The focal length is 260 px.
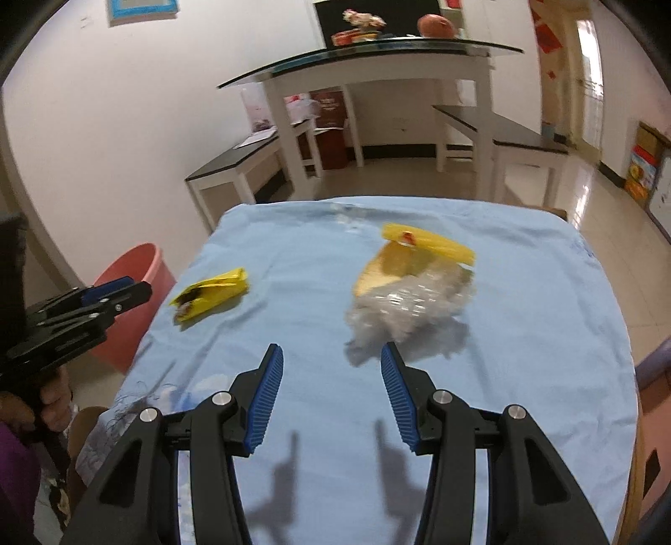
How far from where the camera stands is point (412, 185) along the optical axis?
1.40 meters

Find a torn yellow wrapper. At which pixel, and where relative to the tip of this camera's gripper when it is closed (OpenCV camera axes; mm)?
(209,294), offset (-133, -26, 123)

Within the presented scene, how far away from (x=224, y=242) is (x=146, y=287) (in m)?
0.18

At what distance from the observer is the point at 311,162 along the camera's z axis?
1713 millimetres

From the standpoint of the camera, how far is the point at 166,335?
0.795 ft

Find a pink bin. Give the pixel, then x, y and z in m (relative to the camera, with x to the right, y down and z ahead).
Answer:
(134, 331), at (-0.268, 0.063, 0.265)

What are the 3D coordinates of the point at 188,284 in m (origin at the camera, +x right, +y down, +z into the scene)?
(-0.186, 0.000, 0.292)

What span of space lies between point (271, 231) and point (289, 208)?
44 millimetres

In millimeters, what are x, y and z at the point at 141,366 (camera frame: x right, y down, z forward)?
(-214, 91, 217)

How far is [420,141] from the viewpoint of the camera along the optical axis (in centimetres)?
161.4

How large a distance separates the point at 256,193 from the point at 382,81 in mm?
1159

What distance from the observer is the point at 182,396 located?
188mm

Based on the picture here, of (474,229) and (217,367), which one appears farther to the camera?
(474,229)

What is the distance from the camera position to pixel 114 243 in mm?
666

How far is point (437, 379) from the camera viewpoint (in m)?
0.16

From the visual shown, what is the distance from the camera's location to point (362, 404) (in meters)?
0.16

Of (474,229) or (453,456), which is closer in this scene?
(453,456)

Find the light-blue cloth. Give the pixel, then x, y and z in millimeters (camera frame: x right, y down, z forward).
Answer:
[524, 335], at (151, 40, 162)

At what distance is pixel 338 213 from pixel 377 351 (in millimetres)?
197
